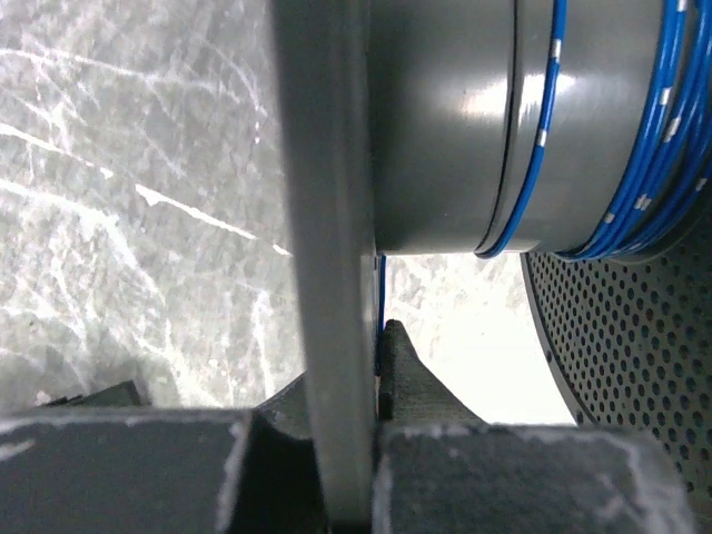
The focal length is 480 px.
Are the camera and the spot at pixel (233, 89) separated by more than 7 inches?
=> Yes
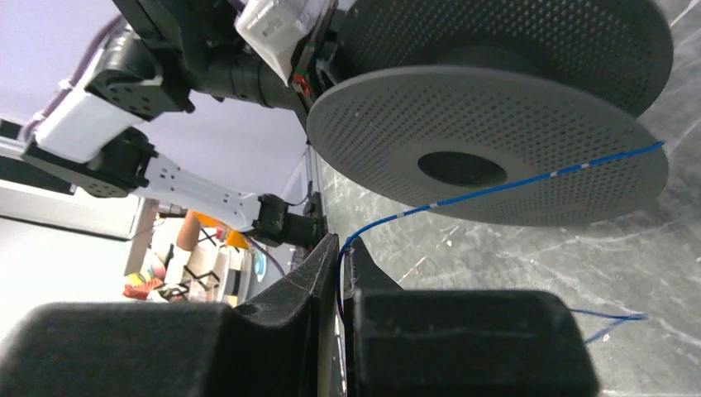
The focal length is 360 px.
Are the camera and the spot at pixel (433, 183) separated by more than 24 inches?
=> No
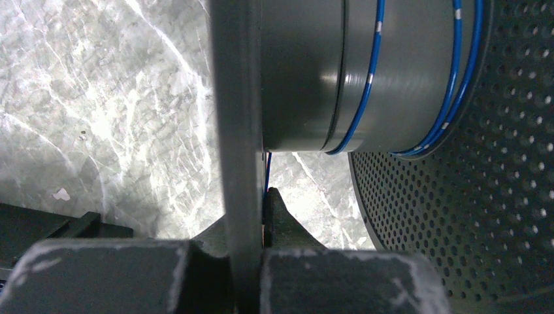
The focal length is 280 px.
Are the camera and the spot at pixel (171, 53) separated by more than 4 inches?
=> Yes
